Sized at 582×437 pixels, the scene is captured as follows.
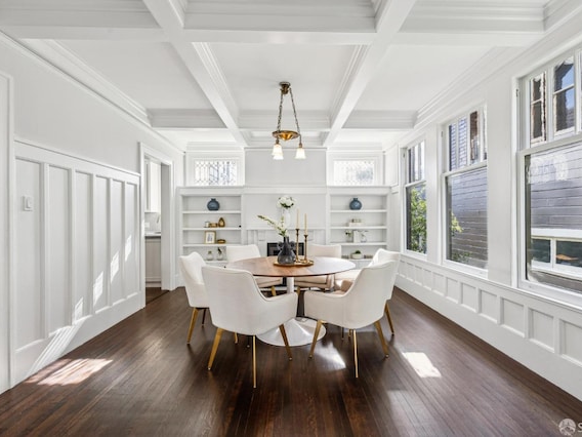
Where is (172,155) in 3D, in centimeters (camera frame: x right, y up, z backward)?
(-209, 112, -554)

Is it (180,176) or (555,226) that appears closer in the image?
(555,226)

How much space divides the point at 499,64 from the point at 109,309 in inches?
188

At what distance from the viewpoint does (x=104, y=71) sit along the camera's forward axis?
3.20m

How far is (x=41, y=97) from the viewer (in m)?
2.69

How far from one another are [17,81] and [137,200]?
6.58 ft

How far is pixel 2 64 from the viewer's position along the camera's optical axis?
92.0 inches

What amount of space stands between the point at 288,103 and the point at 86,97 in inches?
88.5

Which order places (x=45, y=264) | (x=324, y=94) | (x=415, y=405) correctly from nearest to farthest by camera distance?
(x=415, y=405) < (x=45, y=264) < (x=324, y=94)

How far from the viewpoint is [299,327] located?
331cm

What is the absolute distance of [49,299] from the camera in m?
2.77

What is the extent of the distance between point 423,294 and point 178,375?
339 cm

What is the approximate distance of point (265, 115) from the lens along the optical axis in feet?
14.6

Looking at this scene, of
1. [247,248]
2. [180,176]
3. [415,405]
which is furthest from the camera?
[180,176]

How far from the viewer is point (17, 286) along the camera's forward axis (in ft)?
8.09

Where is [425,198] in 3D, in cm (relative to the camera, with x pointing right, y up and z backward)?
(202, 30, -455)

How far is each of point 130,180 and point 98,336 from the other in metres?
1.90

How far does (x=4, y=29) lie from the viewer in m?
2.25

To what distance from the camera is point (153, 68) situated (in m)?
3.11

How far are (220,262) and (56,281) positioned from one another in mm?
3095

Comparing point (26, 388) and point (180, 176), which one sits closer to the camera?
point (26, 388)

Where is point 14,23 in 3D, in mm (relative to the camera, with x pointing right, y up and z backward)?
(-1915, 1356, -2205)
